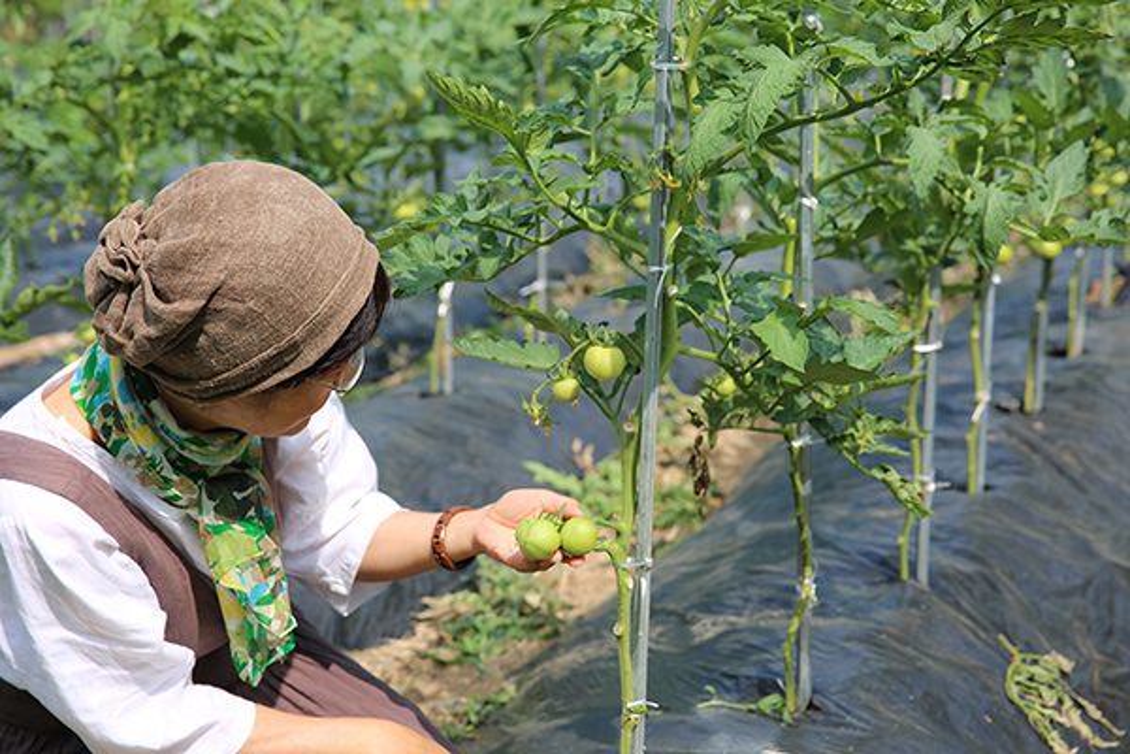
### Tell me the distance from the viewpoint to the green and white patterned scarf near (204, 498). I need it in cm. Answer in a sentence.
The range from the camera to the green and white patterned scarf near (204, 498) is 176.1 cm.

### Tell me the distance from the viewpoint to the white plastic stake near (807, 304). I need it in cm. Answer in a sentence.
The range from the camera to the white plastic stake near (807, 304) is 195.2 cm.

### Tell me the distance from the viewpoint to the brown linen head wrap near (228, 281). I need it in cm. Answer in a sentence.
The range from the camera to the brown linen head wrap near (228, 281) is 158.5 cm.

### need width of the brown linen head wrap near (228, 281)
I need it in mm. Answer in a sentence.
From the image, the width of the brown linen head wrap near (228, 281) is estimated at 243 mm.

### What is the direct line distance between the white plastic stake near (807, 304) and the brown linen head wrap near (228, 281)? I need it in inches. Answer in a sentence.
Between the white plastic stake near (807, 304) and the brown linen head wrap near (228, 281), the distance is 29.9 in.

